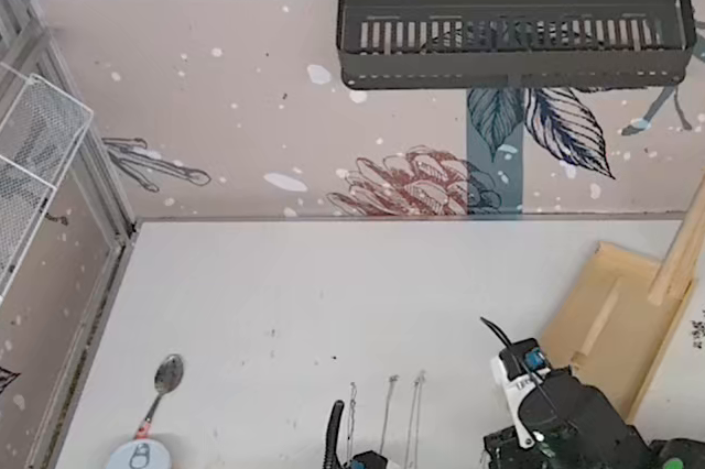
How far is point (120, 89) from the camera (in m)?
1.091
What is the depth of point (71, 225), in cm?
115.0
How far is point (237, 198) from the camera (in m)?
1.247
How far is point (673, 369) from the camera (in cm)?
105.7
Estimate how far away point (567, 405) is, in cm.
60.9
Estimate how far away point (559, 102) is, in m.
1.130
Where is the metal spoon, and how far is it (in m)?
(169, 372), 1.040 m
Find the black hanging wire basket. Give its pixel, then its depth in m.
(440, 26), 0.952 m
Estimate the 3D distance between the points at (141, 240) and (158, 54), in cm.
30.2
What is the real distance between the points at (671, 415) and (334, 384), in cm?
44.1
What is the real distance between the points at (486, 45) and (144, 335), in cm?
61.3
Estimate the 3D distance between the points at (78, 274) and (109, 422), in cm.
28.0
